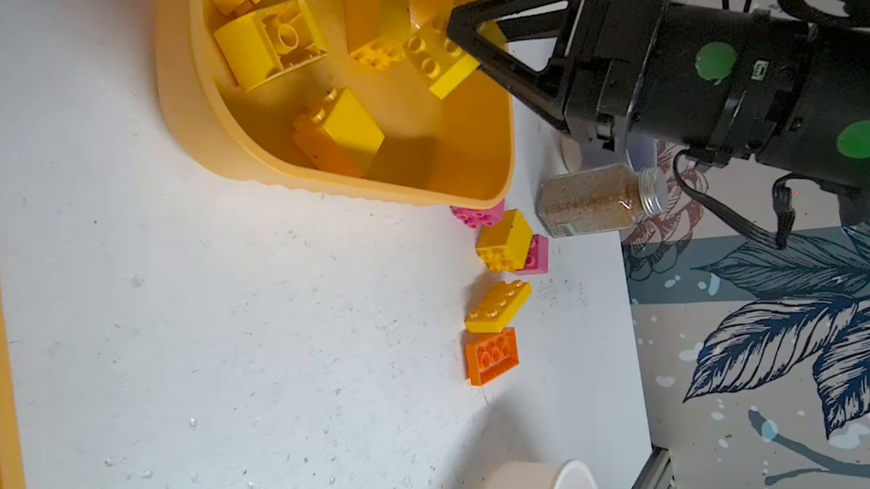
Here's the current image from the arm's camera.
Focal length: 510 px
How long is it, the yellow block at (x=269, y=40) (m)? 0.056m
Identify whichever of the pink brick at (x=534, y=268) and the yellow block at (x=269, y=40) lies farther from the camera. The pink brick
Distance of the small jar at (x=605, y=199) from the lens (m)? 0.485m
